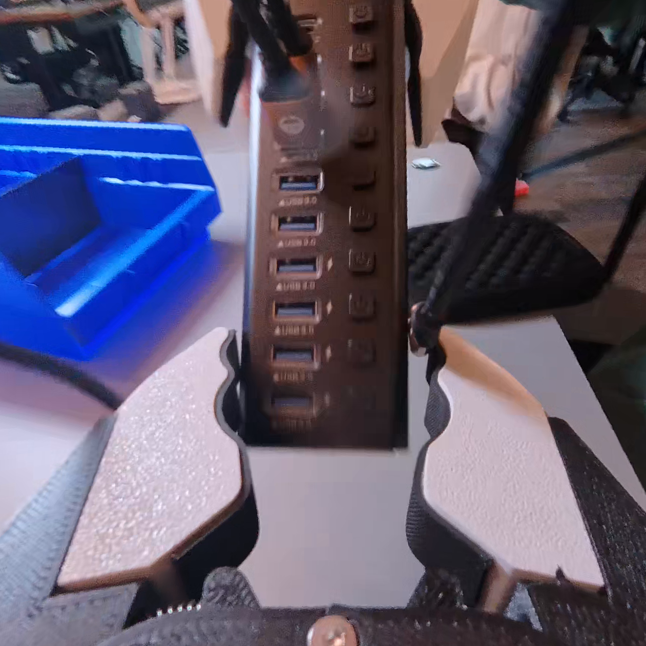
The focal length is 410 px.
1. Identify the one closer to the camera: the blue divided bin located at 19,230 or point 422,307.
Point 422,307
